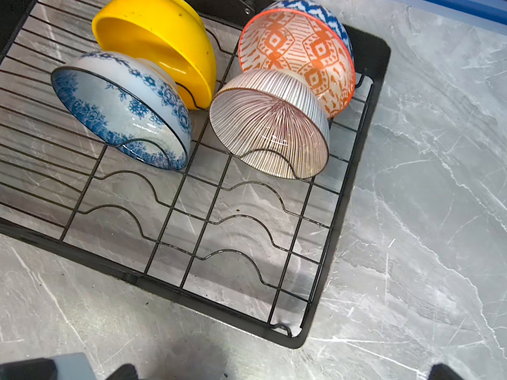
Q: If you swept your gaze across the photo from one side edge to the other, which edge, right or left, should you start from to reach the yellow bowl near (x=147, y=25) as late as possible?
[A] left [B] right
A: [B] right
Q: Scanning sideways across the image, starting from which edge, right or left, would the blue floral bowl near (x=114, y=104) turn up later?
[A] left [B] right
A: [B] right
